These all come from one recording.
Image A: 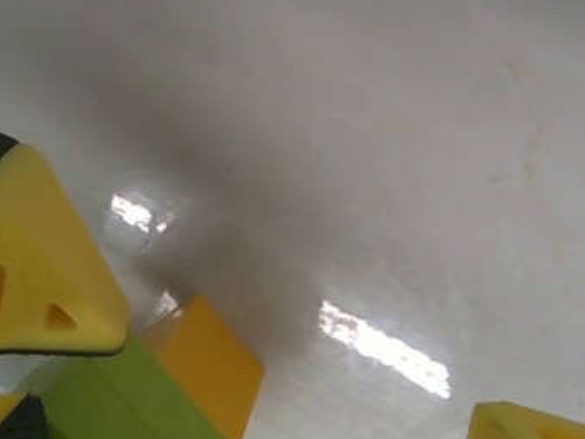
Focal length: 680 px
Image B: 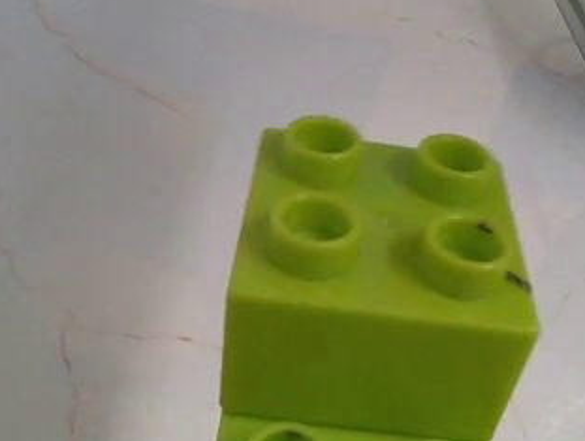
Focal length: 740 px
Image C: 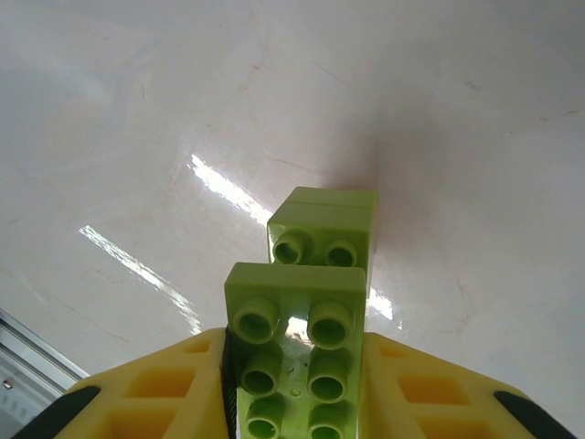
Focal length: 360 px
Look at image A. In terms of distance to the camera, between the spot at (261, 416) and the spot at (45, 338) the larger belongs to the spot at (261, 416).
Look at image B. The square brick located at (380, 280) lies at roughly 8 centimeters from the camera.
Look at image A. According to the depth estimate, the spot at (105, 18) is 18 centimeters from the camera.
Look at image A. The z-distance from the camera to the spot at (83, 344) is 11 centimeters.
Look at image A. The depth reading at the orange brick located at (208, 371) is 18 centimeters.
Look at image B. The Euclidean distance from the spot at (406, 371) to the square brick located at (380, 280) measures 1 centimeter.
